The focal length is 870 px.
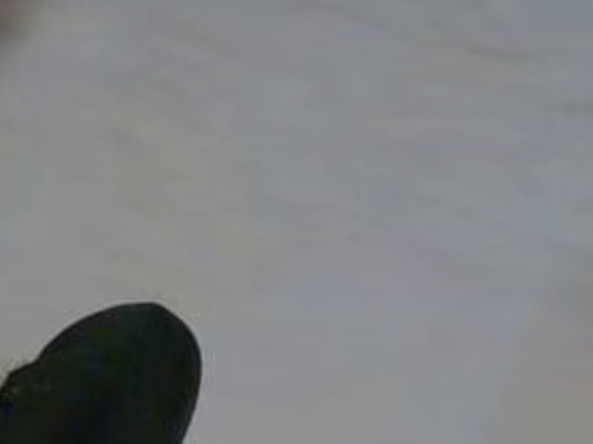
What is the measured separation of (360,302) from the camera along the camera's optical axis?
0.428m

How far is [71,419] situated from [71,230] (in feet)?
1.461

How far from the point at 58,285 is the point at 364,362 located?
0.171 m

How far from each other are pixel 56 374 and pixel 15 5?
81.0 cm

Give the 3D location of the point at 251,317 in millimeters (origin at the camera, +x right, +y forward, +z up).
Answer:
(-21, 426, -47)

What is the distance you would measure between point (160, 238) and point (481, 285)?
179 mm

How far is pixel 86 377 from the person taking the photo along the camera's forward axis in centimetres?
8.2

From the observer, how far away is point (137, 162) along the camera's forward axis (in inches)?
22.30

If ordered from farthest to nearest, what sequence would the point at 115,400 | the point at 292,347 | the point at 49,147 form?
the point at 49,147, the point at 292,347, the point at 115,400

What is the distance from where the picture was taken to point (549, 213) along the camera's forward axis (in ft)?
1.576

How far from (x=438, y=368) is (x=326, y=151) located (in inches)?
8.32

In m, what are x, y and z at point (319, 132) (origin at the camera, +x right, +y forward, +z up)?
(0.016, 0.581, 0.057)

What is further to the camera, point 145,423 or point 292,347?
point 292,347

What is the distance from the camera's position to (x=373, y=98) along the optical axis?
616mm

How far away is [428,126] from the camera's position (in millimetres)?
577

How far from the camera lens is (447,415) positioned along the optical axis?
359mm

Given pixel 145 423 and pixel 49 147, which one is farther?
pixel 49 147

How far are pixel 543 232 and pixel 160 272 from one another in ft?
0.672

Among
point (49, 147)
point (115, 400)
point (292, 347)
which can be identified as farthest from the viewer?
point (49, 147)

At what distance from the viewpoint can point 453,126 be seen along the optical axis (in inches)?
22.62

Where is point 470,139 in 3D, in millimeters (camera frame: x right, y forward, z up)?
(112, 559, 53)

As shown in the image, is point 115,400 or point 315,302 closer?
point 115,400

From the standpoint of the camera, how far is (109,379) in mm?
82
